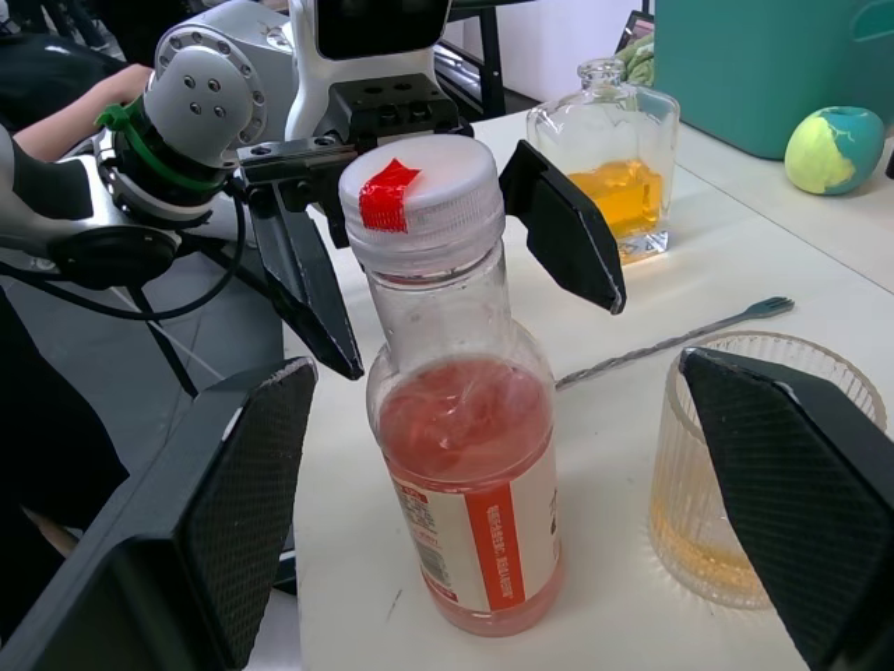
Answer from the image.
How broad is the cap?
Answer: About 3.7 centimetres.
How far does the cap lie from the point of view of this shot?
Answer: It's roughly 11.9 centimetres from the lens.
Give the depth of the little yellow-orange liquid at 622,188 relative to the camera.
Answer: Roughly 38.4 centimetres from the viewpoint.
